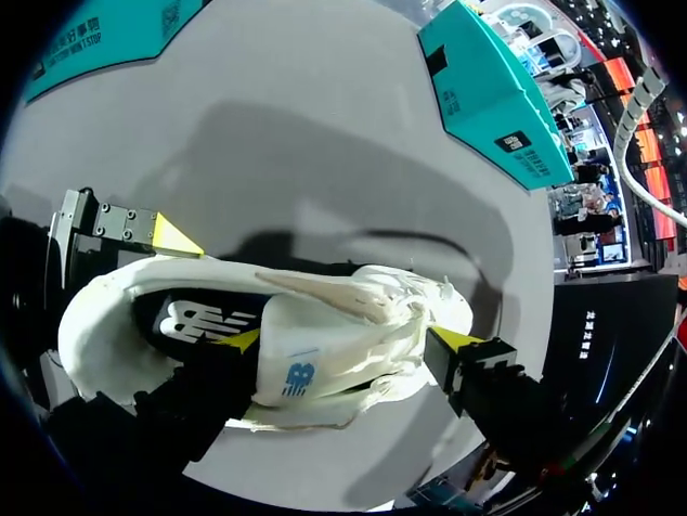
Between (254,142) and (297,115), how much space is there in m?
0.052

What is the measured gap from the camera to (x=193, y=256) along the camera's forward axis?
12.3 centimetres

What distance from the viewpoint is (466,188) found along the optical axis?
0.946ft

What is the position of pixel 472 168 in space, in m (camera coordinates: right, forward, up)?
(0.206, 0.303, 0.140)

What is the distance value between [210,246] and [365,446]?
0.262 meters

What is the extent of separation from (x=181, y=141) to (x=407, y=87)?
29.9 centimetres

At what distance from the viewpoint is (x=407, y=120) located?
0.809 ft

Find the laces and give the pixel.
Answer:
(415, 302)

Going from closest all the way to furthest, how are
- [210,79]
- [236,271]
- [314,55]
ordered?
[236,271] < [210,79] < [314,55]

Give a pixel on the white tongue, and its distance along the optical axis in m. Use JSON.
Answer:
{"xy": [324, 345], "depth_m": 0.094}

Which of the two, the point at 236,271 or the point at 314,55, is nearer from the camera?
the point at 236,271

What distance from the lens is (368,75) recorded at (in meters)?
0.227

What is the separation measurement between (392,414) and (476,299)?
0.629ft

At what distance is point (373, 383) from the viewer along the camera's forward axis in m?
0.113

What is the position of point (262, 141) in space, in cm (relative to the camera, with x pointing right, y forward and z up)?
(-7.0, 17.1, 10.0)

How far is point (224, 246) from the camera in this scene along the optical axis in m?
0.158

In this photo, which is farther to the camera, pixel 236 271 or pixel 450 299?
pixel 450 299

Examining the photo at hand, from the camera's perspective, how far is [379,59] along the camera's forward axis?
0.784 ft

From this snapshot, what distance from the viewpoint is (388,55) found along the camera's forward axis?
0.813 ft
